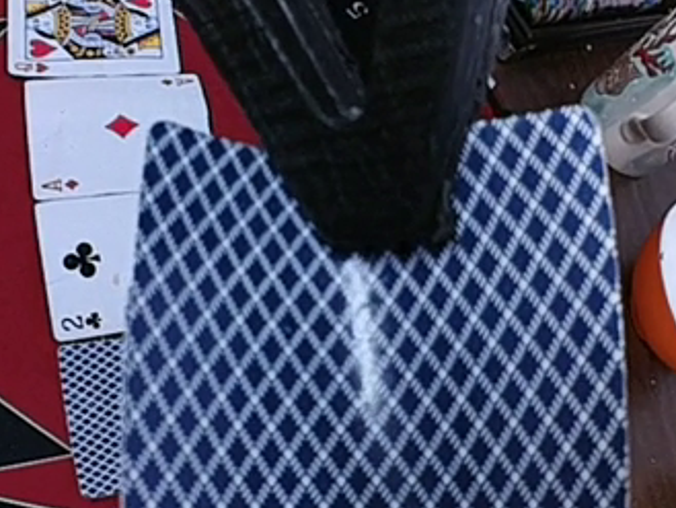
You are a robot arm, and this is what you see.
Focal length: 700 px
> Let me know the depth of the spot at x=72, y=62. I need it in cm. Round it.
About 31 cm from the camera.
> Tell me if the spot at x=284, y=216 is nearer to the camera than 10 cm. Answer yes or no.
yes
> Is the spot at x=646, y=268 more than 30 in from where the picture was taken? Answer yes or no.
no
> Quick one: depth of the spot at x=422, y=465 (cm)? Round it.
Depth: 7 cm.
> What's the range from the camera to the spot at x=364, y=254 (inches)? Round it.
Its depth is about 3 in.
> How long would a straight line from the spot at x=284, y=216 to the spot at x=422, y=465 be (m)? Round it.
0.03 m or so.
